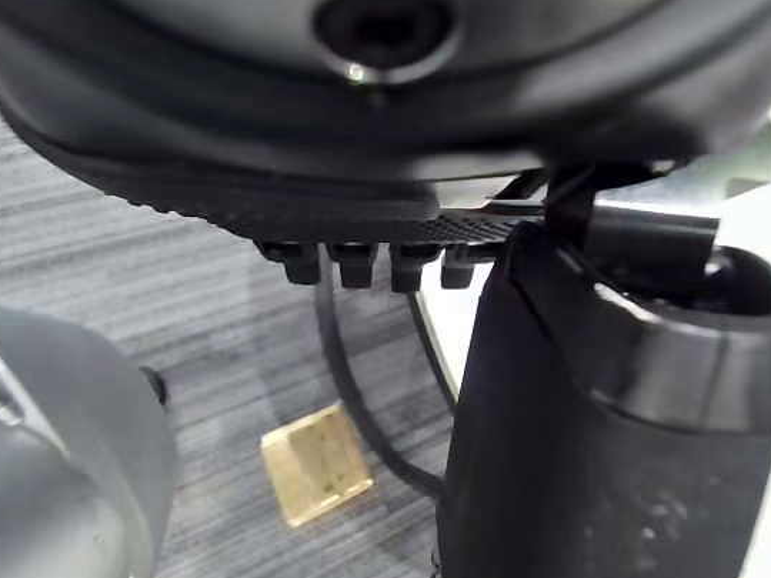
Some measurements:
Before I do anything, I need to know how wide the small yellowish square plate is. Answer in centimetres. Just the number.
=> 12.2
